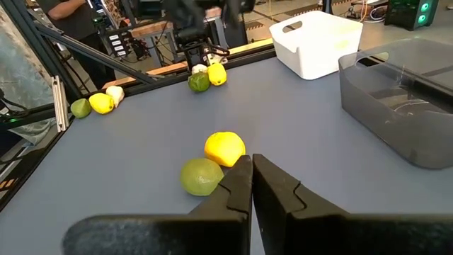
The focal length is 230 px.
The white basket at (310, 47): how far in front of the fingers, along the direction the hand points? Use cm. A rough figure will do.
39

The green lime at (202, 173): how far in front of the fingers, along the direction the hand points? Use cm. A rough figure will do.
16

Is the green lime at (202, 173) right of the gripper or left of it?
left

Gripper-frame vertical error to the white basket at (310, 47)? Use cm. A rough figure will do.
up by 5

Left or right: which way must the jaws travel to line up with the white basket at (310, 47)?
right

